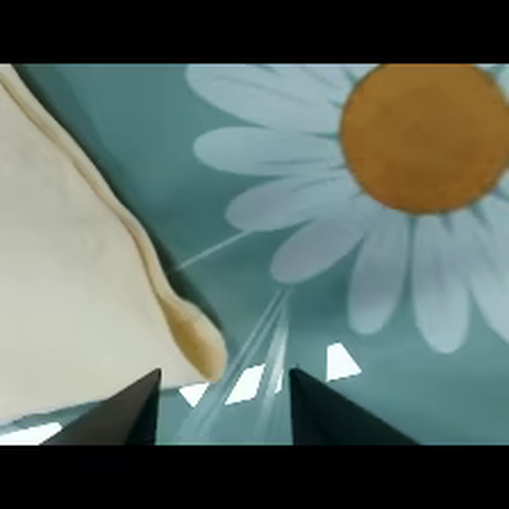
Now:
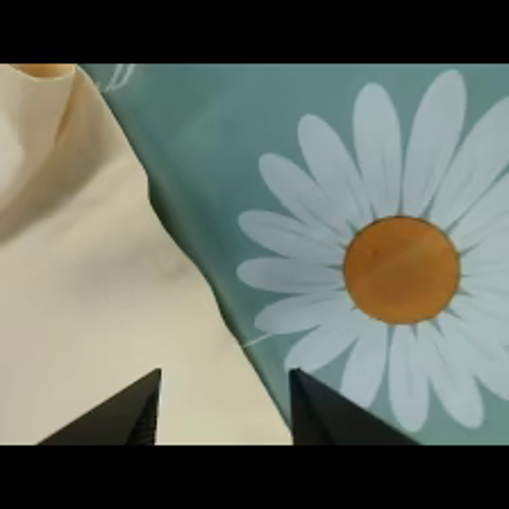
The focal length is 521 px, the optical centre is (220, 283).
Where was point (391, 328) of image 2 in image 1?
[414, 220]
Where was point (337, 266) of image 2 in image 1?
[332, 135]
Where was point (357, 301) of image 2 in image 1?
[365, 184]
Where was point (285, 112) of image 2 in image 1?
out of view
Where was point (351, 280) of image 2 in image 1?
[353, 156]
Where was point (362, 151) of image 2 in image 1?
out of view
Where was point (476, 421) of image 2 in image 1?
out of view
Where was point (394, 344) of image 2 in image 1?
[416, 241]
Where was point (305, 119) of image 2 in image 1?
out of view
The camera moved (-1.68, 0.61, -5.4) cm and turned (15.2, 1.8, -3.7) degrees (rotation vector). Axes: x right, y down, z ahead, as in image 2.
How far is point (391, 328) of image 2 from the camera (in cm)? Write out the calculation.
Same point in image 1: (414, 220)
Lens distortion: small
Without the rotation = (414, 220) rotated by (-15.2, -1.8, 3.7) degrees = (396, 371)
Disparity in y = 371 - 328 = 43 px
Pixels from centre = 371 - 283 = 88 px
Depth = (focal length × move down - pixels from centre × move ahead) / disparity = (521 × 0.61 - 88 × (-5.4)) / 43 = (317.81 - (-475.2)) / 43 = 793.01 / 43 = 18.4 cm
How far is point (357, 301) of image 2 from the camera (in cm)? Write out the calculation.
Same point in image 1: (365, 184)
Lens distortion: small
Without the rotation = (365, 184) rotated by (-15.2, -1.8, 3.7) degrees = (347, 332)
Disparity in y = 332 - 301 = 31 px
Pixels from centre = 332 - 283 = 49 px
Depth = (focal length × move down - pixels from centre × move ahead) / disparity = (521 × 0.61 - 49 × (-5.4)) / 31 = (317.81 - (-264.6)) / 31 = 582.41 / 31 = 18.8 cm
